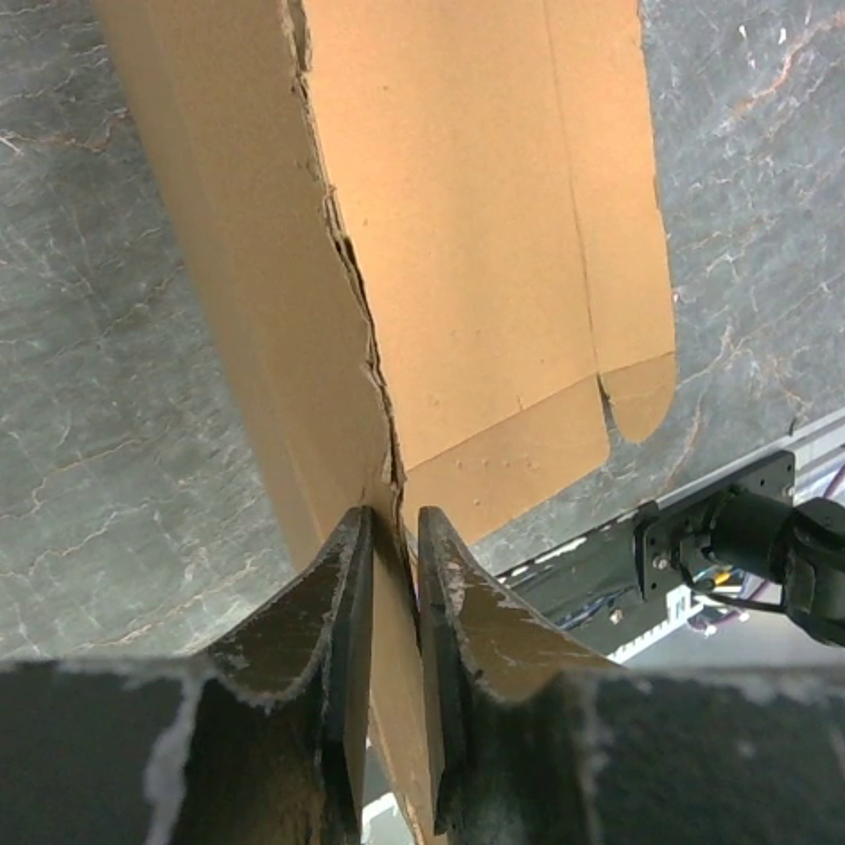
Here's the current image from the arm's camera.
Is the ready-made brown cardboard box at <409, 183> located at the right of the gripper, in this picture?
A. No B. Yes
B
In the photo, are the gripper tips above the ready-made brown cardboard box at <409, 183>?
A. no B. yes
A
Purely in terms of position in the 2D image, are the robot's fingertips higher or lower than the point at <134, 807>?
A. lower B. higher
B
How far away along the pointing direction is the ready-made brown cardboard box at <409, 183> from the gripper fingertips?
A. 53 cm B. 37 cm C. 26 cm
C
